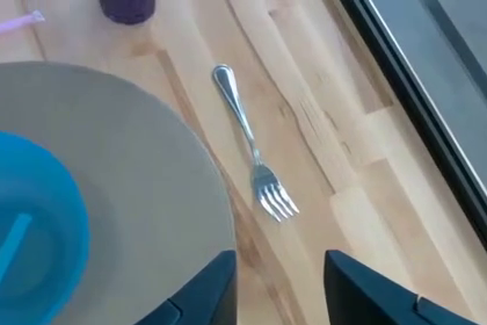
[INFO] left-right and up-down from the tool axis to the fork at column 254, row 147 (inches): 0.3 to the left, 1.0 down
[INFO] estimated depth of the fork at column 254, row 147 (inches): 15.5
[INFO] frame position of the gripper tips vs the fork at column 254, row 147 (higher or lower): lower
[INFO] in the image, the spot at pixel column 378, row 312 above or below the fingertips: below
